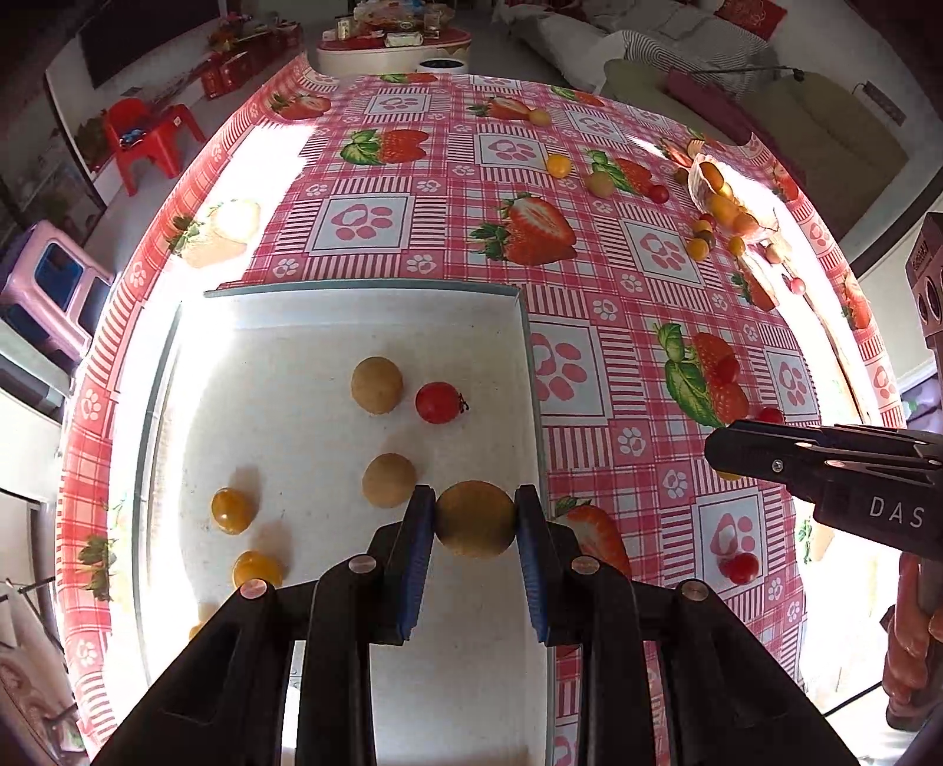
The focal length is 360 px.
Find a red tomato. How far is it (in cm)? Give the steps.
Pixel: (438, 403)
Endpoints: (418, 413), (459, 392)
Apparent size = sqrt((459 - 418)**2 + (413 - 392)**2) = 46 px
Physical size ~ 2.3 cm
Distance from the camera = focal length * physical size / apparent size = 360 * 2.3 / 46 = 18.0 cm
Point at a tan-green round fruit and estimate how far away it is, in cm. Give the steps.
Pixel: (475, 519)
Endpoints: (475, 480), (475, 557)
Apparent size = 557 - 480 = 77 px
Physical size ~ 2.5 cm
Distance from the camera = focal length * physical size / apparent size = 360 * 2.5 / 77 = 11.7 cm
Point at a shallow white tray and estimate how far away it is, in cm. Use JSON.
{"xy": [295, 330], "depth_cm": 20.1}
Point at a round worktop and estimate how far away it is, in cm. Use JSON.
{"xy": [448, 248], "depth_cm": 24.0}
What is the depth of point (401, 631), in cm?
6.5
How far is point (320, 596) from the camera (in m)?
0.064
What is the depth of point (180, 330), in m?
0.164
